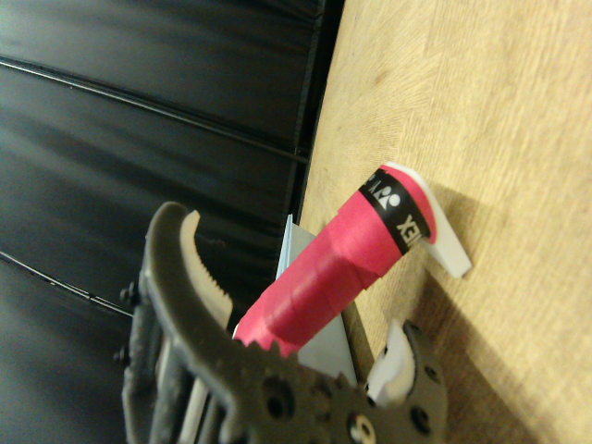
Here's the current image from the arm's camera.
the spot at pixel (136, 26) camera range	0.755 m
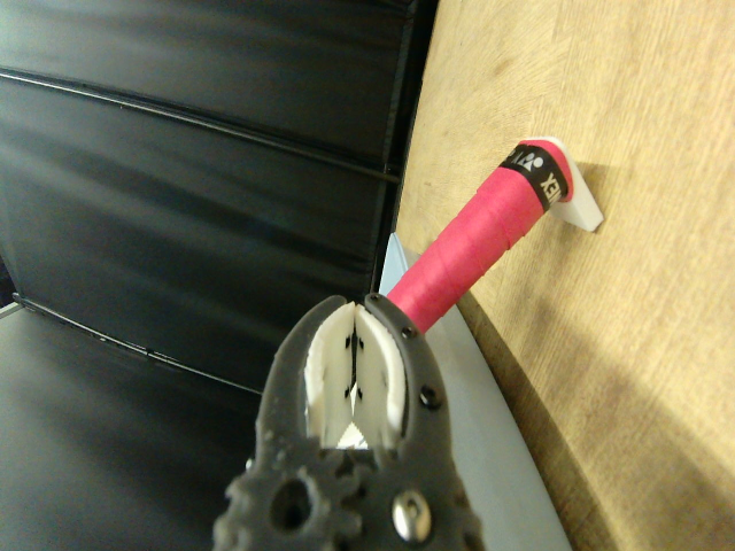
the spot at pixel (288, 144) camera range	0.840 m
